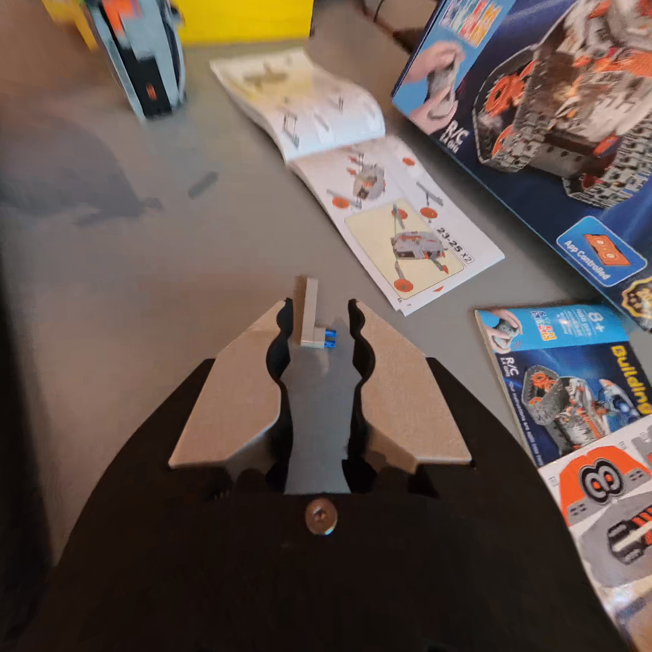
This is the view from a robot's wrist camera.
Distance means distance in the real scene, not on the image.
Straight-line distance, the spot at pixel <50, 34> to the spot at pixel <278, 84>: 25 cm.
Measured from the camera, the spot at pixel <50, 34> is 30 cm away.
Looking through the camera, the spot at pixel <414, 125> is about 32 cm away.
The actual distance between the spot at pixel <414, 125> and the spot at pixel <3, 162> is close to 39 cm.
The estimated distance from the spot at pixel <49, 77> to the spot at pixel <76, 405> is 34 cm.
